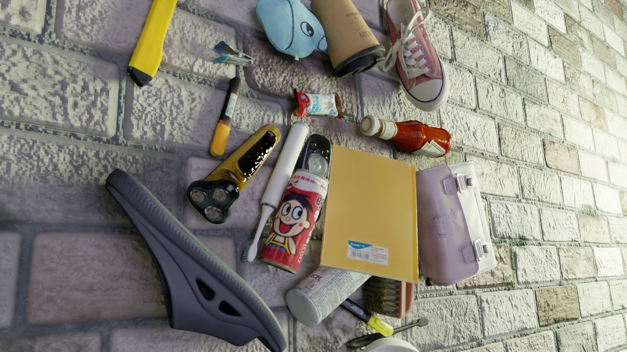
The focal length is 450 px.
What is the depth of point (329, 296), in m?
0.610
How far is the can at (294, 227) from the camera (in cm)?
60.2
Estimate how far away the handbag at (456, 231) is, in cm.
78.4
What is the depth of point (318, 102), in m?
0.690
